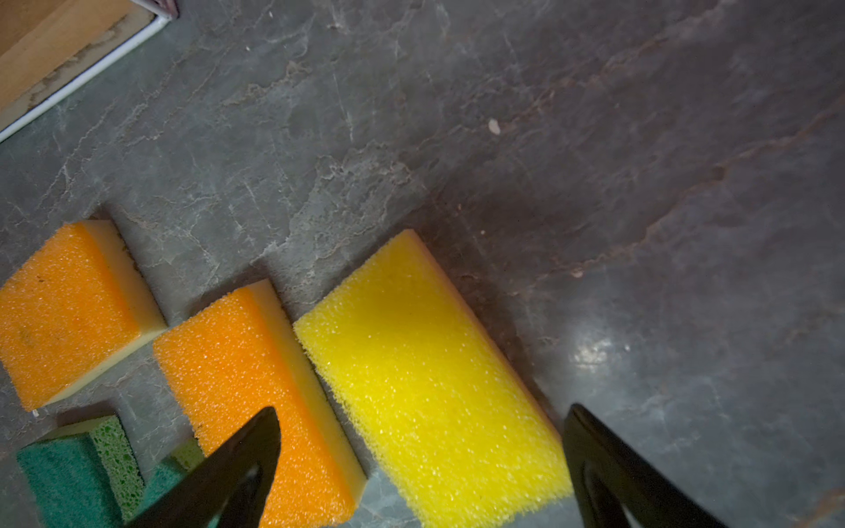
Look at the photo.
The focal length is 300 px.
Input: offset fingertips→the yellow rectangular foam sponge at <459, 433>, gripper frame, all three axes
Output: right: 0.019 m, down: 0.030 m, forward: 0.018 m
Input: By how much, and which way, is the rectangular orange foam sponge at <233, 361> off to the side of the gripper?
Output: left: 0.089 m
Input: How far is the rectangular orange foam sponge at <233, 361> beyond where the jaws currently end, along the gripper axis?
Output: 0.048 m
